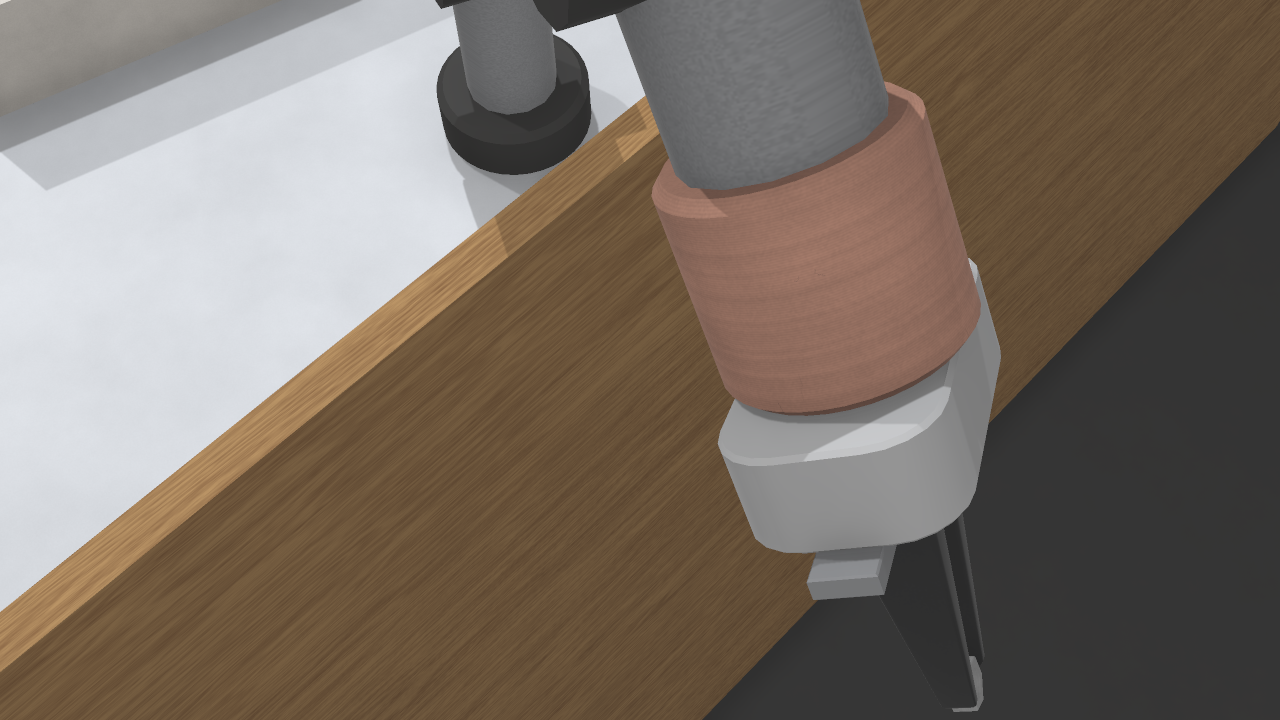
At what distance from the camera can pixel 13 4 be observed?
0.786 m

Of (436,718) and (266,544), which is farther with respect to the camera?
(436,718)

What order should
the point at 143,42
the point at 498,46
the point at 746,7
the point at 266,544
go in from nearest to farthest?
1. the point at 746,7
2. the point at 266,544
3. the point at 498,46
4. the point at 143,42

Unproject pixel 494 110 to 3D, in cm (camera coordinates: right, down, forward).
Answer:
(-7.9, -13.6, 78.9)

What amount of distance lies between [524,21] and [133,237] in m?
0.251

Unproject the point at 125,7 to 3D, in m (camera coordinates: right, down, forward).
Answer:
(-0.294, -0.201, 0.825)

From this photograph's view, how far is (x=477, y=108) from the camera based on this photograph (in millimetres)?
791

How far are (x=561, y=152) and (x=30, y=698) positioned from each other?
0.398 m

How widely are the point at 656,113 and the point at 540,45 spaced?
0.459m

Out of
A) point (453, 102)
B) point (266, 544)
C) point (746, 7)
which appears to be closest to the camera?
point (746, 7)

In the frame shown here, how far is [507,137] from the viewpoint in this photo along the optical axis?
782mm

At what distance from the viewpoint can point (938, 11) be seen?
0.808m

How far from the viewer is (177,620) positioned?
0.604 meters

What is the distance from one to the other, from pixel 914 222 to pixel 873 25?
1.557ft

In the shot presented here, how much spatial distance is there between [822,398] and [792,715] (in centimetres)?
135.7

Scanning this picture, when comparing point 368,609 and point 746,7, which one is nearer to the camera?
point 746,7

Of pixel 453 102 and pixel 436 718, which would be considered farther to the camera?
pixel 436 718

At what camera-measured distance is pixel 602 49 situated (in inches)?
33.73

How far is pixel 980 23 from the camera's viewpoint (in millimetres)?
871

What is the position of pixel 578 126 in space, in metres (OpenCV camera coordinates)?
(-0.034, -0.130, 0.803)

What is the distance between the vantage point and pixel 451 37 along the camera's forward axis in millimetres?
864

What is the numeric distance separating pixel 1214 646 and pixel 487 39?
4.138 feet

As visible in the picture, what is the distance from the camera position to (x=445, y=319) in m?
0.612
